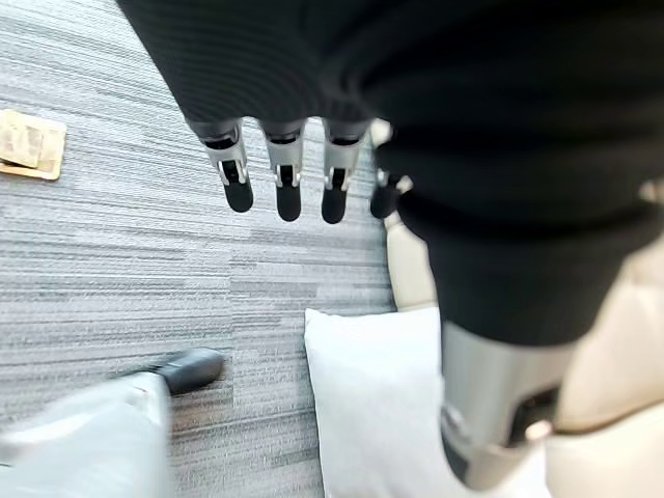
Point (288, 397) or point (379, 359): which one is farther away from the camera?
point (288, 397)
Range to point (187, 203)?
0.653 meters
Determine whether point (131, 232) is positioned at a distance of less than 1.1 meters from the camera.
yes
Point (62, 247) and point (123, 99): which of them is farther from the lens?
point (123, 99)
